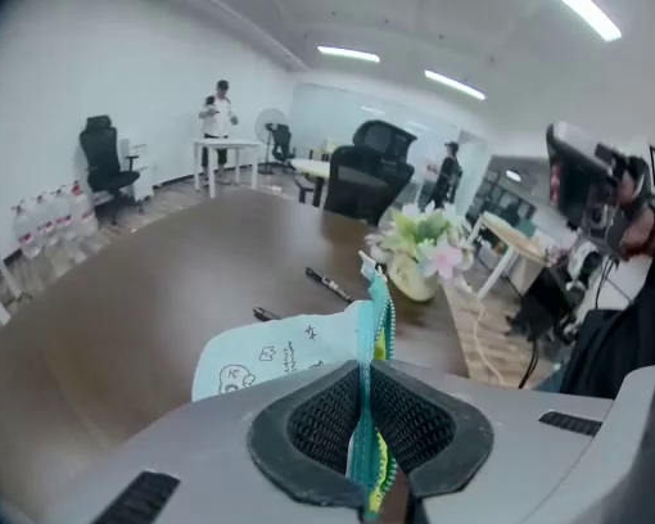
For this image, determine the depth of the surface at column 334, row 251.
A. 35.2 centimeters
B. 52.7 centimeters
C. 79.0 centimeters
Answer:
B. 52.7 centimeters
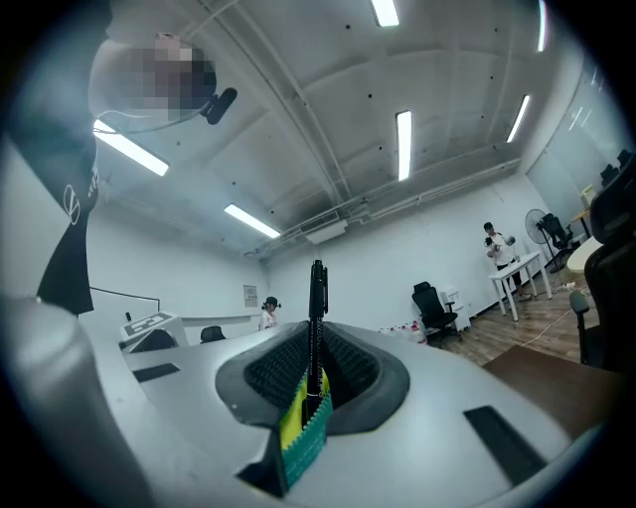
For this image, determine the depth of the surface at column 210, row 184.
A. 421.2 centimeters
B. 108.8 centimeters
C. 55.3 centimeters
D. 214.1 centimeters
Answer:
D. 214.1 centimeters
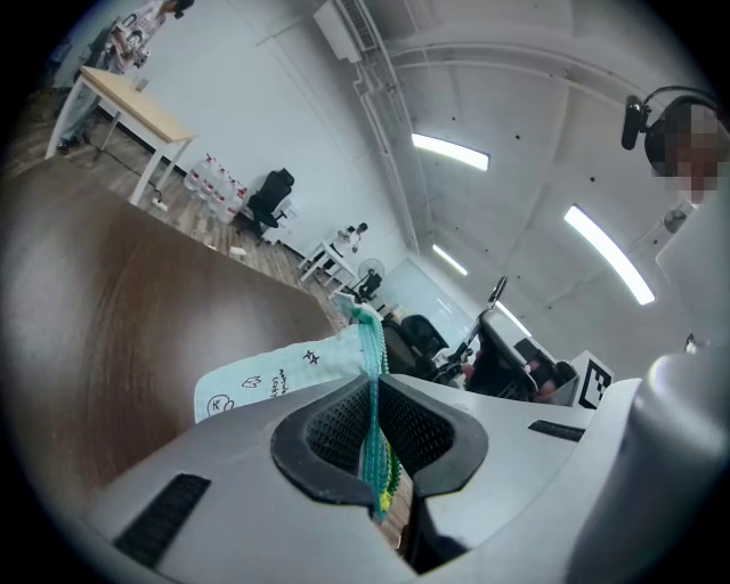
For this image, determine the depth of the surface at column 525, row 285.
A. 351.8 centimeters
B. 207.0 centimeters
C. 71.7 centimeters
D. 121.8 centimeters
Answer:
A. 351.8 centimeters
